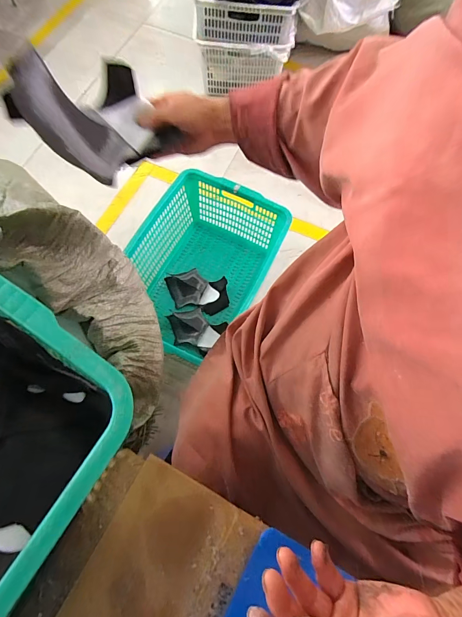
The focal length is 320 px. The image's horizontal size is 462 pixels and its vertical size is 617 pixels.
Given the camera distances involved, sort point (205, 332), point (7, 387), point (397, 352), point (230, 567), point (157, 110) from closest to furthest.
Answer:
point (397, 352) < point (230, 567) < point (7, 387) < point (157, 110) < point (205, 332)

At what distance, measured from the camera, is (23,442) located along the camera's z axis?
37.7cm

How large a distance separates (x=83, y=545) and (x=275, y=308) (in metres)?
0.360

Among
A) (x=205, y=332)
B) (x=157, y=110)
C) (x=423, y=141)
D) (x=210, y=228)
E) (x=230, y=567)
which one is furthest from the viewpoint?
(x=210, y=228)

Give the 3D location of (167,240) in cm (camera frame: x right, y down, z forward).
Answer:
(-22.2, -23.6, 110.1)

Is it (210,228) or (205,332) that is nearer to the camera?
(205,332)

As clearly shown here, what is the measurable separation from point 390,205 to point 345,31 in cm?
153.7

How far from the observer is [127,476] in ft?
1.228

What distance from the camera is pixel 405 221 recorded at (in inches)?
7.91

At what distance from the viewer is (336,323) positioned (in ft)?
1.139

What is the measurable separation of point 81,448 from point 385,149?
0.453 meters

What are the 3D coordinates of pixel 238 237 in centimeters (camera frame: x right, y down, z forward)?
(2.8, -26.1, 117.6)

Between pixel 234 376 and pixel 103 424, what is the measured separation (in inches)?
7.50

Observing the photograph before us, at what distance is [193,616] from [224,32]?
1.615 m

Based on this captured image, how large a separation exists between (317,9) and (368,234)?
4.855ft

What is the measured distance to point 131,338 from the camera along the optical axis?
552 mm

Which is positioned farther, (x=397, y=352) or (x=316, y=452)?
(x=316, y=452)

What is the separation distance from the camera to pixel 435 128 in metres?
0.186

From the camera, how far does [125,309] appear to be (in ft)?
1.902

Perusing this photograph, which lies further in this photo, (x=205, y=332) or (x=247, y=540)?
(x=205, y=332)

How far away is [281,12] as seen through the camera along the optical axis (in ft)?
3.668

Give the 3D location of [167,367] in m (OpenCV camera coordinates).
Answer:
(-0.216, 0.202, 1.067)

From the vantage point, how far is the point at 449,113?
178 mm
